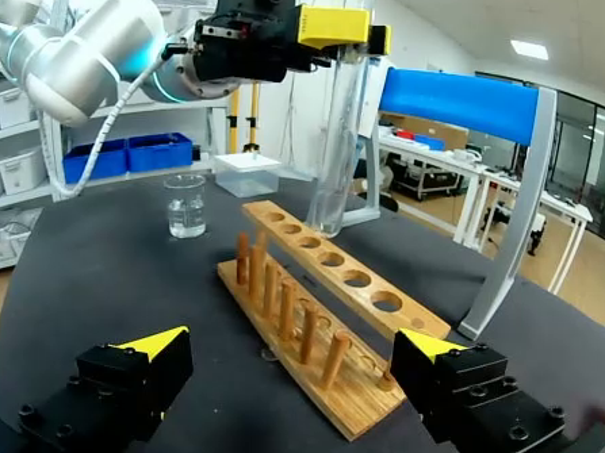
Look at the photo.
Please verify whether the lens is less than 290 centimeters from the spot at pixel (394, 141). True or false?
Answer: true
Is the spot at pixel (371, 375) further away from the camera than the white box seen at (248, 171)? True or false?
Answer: false
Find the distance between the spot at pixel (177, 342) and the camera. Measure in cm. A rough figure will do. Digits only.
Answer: 9
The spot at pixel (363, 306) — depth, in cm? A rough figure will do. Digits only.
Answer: 17
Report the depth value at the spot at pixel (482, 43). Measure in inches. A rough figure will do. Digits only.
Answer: 136
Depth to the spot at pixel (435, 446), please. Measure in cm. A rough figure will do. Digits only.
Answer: 15
